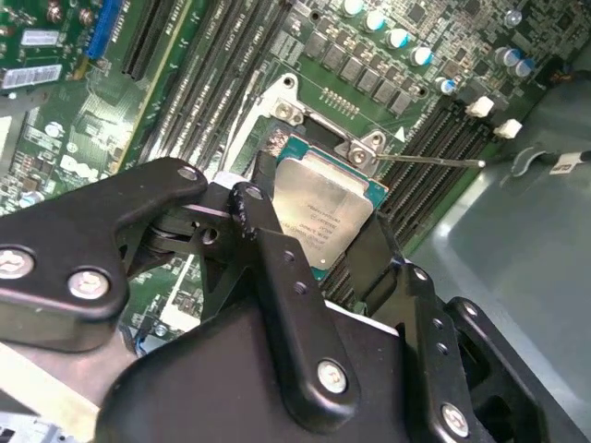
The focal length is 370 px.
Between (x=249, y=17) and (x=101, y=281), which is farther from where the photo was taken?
(x=249, y=17)

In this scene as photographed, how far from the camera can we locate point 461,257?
19.9cm

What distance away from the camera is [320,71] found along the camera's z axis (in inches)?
7.25

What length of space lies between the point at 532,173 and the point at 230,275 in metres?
0.168

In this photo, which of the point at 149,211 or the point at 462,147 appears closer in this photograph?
the point at 149,211

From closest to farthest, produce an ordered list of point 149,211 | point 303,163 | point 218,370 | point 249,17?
point 218,370, point 149,211, point 303,163, point 249,17

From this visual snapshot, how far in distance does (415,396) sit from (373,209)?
87 millimetres

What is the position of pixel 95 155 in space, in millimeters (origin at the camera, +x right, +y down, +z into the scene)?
(-108, -35, 198)

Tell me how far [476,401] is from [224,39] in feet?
0.579

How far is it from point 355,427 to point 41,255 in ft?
0.198

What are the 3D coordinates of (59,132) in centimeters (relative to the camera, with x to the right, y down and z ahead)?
(-12.3, -4.6, 19.0)

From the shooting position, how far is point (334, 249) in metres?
0.153

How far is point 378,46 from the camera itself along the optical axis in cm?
18.0

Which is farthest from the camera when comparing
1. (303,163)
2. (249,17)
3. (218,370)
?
(249,17)

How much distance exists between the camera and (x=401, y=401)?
73 millimetres

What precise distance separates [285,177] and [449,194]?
123 mm

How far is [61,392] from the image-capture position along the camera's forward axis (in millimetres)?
53

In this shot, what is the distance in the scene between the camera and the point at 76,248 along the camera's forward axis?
0.064 m

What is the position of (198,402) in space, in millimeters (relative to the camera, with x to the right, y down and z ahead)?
(-14, 27, 54)

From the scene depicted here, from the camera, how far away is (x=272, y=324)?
0.070 meters

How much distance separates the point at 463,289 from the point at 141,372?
0.557ft

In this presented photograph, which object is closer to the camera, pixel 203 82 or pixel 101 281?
pixel 101 281

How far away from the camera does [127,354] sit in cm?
6.2
